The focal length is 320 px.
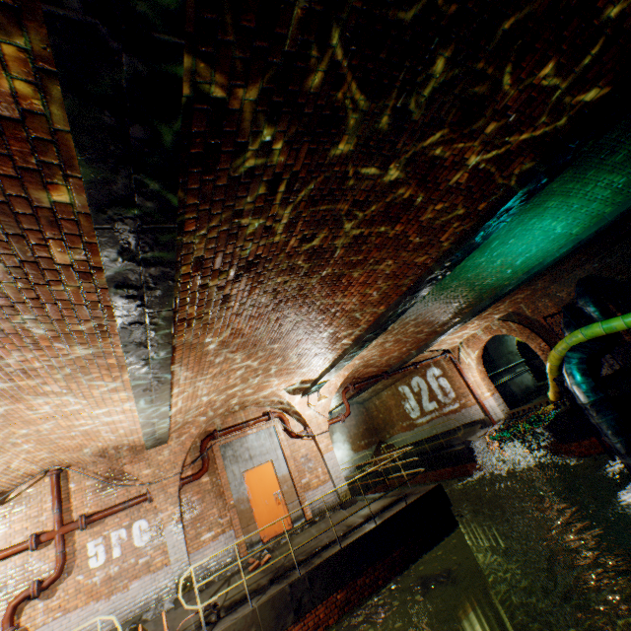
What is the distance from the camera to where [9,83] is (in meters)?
1.61

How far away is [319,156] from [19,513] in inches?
444

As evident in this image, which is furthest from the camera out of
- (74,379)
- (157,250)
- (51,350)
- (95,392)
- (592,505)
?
(592,505)

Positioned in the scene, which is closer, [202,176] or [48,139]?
[48,139]

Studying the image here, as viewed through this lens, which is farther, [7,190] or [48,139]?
[7,190]

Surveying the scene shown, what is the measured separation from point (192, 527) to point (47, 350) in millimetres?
7932

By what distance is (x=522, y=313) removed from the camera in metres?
13.9

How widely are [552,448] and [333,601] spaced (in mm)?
9456

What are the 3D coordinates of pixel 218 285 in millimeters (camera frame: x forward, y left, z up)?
(3967, 1221, 378)

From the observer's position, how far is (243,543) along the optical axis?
933 centimetres

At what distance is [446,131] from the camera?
349 centimetres

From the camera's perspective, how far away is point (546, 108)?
3.54 meters

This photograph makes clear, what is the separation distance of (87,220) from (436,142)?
3542mm

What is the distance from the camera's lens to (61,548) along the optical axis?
791 cm

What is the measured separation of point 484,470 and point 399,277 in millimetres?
12807

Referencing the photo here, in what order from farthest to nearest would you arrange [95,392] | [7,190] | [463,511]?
1. [463,511]
2. [95,392]
3. [7,190]

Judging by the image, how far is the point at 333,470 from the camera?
37.4ft

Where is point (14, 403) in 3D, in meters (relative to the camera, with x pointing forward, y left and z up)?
(4.82, 4.60, -1.35)

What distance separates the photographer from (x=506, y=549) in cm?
1373

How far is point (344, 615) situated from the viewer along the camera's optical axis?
7.63 m

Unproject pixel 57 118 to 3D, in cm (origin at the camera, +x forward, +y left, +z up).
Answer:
(178, 146, 111)

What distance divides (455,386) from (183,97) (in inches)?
728

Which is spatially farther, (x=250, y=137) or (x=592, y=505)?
(x=592, y=505)
